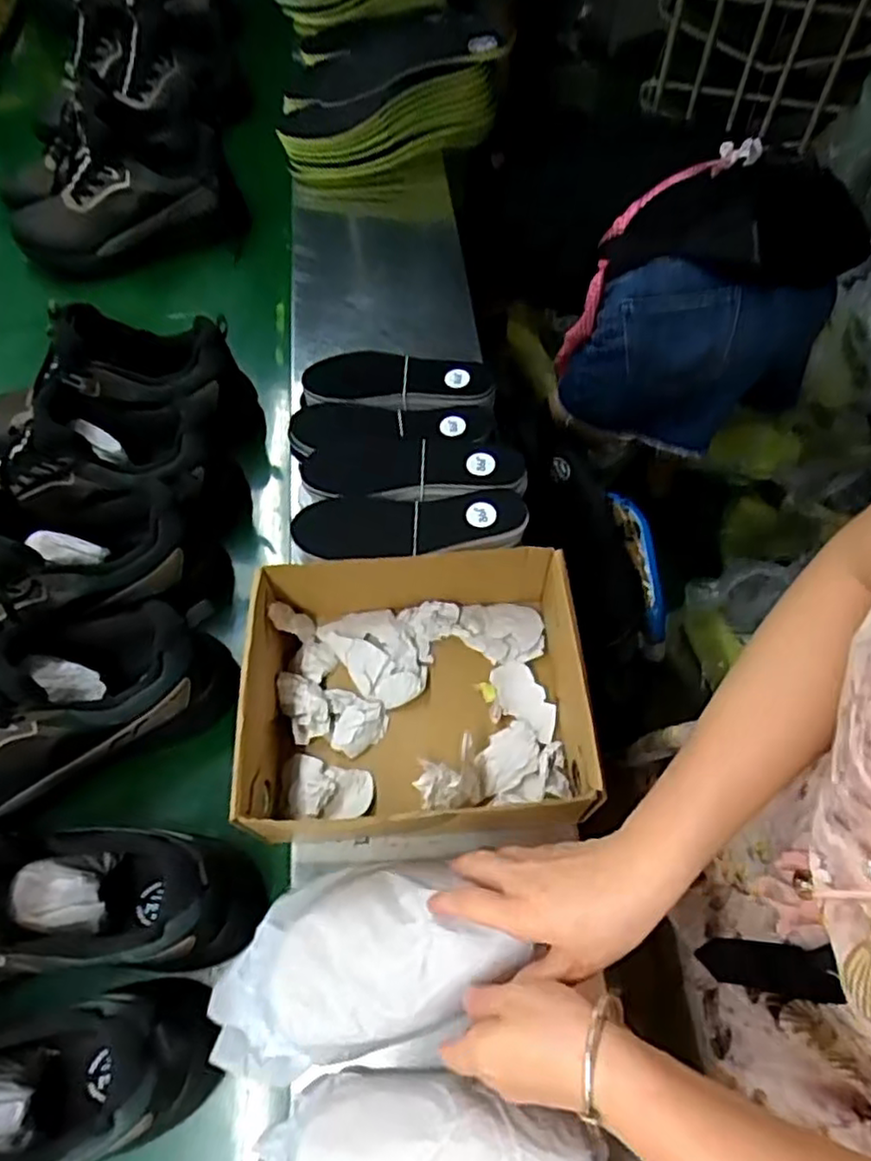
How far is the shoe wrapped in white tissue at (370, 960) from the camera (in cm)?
47.1
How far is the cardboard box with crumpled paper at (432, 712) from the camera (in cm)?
58.0
